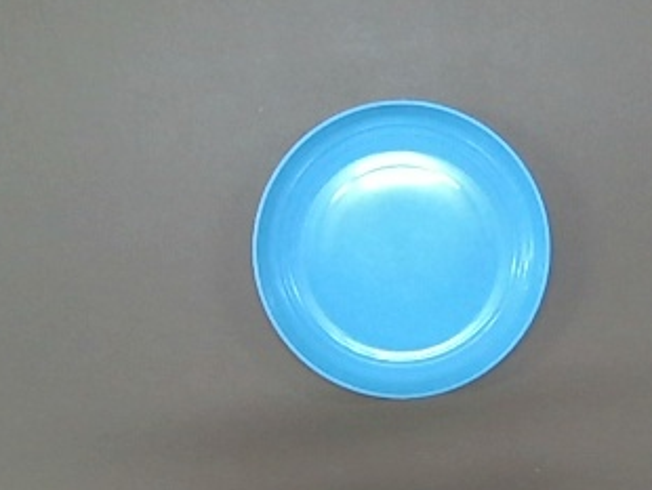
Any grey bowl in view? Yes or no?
No.
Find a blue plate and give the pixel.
column 402, row 251
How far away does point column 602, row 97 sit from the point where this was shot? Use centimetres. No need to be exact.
Around 55 cm.
